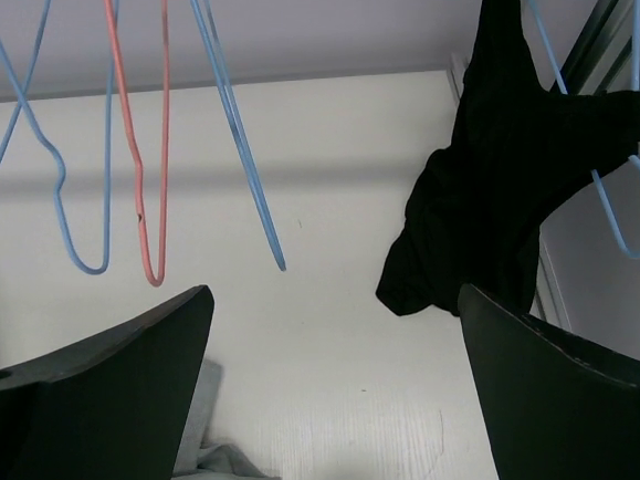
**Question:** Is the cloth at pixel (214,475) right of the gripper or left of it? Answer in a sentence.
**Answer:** With the gripper as reference, the cloth at pixel (214,475) sits to the left.

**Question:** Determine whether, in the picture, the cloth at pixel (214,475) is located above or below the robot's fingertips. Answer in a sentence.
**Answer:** The cloth at pixel (214,475) appears below the robot's fingertips in the picture.

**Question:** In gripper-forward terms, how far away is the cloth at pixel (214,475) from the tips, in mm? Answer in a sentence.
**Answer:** Looking down the gripper's axis, the fingertips are behind the cloth at pixel (214,475) by 15 millimetres.

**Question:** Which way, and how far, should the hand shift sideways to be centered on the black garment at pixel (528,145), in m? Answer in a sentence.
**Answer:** Lining my fingers up with the black garment at pixel (528,145) takes a sideways move of 0.159 metres to the right.

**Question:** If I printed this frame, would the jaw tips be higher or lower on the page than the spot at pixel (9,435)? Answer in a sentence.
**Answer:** The jaw tips are higher in the frame.

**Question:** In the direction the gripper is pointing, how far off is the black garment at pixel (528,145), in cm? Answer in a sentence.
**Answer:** Along where the gripper points, the separation between its tips and the black garment at pixel (528,145) is 20.7 centimetres.

